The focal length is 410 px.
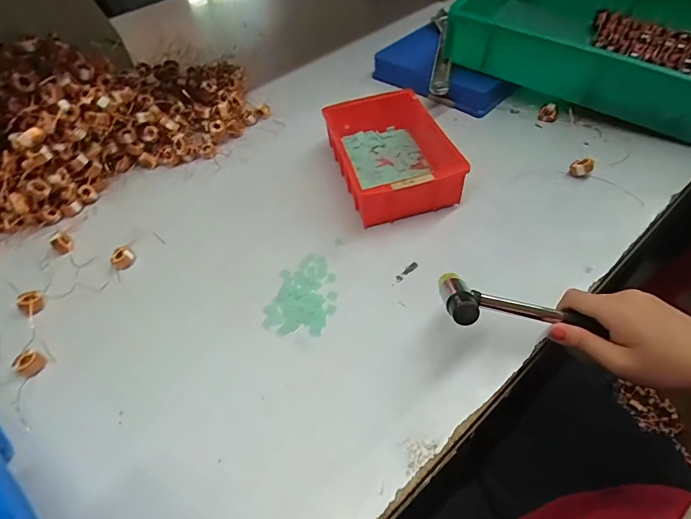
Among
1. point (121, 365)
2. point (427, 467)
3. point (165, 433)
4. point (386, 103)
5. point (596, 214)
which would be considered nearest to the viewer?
point (427, 467)

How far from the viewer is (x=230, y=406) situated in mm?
368

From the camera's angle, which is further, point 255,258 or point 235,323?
point 255,258

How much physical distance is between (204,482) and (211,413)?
55mm

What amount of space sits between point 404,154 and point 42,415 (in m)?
0.503

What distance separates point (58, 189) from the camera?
53.6 centimetres

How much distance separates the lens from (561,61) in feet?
1.783

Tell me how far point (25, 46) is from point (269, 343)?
1.587 ft

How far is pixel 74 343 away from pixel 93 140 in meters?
0.292

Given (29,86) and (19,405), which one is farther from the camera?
(29,86)

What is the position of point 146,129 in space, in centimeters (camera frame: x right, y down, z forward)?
(-28.6, -18.7, 58.7)

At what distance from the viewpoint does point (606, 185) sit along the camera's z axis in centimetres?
49.3

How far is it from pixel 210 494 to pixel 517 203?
44.4 centimetres

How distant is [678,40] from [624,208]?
36.2 cm

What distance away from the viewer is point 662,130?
0.549 metres

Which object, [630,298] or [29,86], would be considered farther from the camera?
[29,86]

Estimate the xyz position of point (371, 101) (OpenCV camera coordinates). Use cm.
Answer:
(3.6, -21.9, 56.5)

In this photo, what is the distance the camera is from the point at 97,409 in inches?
14.84

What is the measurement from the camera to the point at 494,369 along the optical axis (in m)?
0.374

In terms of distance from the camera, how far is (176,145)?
1.959ft

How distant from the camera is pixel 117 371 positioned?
40.2 cm

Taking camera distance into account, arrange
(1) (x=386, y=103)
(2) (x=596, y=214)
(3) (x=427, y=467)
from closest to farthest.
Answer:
(3) (x=427, y=467), (2) (x=596, y=214), (1) (x=386, y=103)

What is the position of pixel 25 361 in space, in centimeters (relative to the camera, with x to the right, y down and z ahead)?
(-31.3, 9.9, 40.0)
